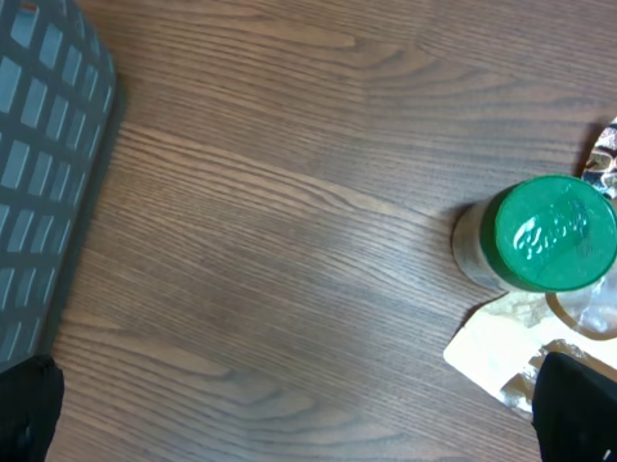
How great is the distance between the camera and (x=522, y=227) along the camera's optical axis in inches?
9.26

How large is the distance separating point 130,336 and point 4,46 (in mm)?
218

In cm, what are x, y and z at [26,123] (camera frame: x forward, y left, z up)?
(21.8, 15.4, 5.9)

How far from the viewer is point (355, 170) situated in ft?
1.085

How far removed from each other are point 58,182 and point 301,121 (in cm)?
18.3

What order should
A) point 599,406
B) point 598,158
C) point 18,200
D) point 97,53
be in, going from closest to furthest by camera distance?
point 599,406, point 18,200, point 97,53, point 598,158

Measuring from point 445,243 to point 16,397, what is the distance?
29.2cm

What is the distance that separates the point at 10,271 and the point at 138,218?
4.40 inches

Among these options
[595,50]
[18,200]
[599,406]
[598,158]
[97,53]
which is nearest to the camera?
[599,406]

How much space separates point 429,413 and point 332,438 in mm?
73

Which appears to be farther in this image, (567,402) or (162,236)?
(162,236)

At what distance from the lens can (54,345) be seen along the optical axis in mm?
326

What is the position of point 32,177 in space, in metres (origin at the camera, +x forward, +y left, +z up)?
(0.233, 0.161, 0.031)

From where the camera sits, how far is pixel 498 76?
335mm

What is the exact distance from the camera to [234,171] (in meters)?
0.335

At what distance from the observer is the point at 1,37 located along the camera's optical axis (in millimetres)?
188

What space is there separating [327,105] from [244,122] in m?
0.068

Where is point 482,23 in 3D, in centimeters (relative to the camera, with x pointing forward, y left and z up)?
(34.1, -13.9, 16.6)

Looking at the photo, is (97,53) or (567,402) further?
(97,53)

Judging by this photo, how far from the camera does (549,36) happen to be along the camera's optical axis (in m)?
0.337

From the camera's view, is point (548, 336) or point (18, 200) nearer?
point (18, 200)

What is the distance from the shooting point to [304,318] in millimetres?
319

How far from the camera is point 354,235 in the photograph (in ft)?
1.065
